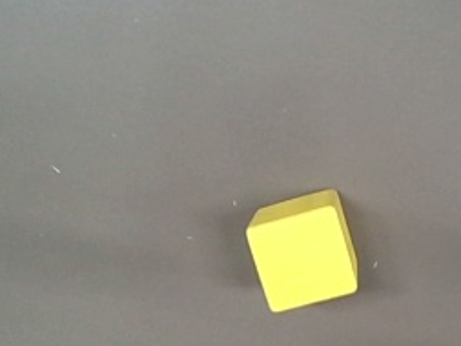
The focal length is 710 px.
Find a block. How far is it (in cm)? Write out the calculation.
Location: (305, 252)
Endpoints: (254, 263), (353, 238)
Span in the image = sqrt((353 - 254)^2 + (263 - 238)^2) = 102 px
Real span ≈ 5.4 cm
Depth = focal length * real span / span in the image = 710 * 5.4 / 102 = 37.6 cm
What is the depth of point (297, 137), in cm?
40.8
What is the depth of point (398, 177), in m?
0.409
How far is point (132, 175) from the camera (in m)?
0.421
